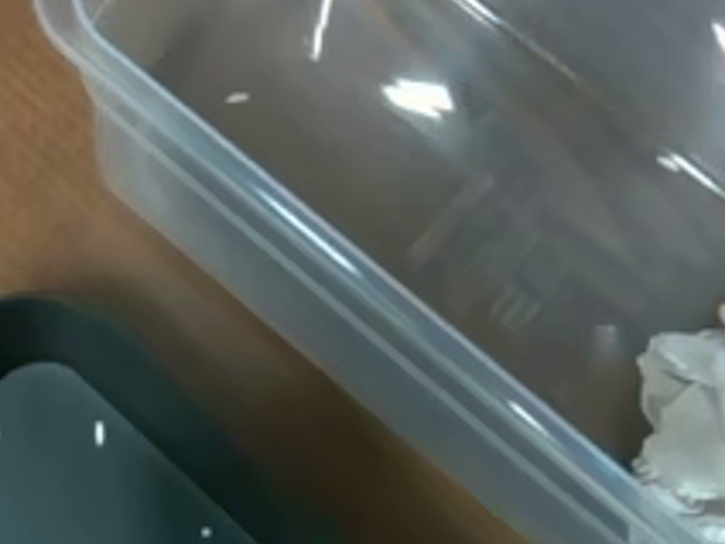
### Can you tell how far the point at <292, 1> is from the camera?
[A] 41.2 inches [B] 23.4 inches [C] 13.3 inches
[C]

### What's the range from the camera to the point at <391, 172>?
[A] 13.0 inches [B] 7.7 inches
[A]

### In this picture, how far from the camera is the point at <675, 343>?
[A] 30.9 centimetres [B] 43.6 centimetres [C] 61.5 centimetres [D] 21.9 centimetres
[A]

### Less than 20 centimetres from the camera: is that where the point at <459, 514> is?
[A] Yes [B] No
[B]

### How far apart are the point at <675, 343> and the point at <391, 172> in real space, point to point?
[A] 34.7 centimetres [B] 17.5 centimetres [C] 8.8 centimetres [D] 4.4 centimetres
[C]

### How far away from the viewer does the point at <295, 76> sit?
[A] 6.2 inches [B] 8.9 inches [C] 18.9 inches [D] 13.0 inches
[D]

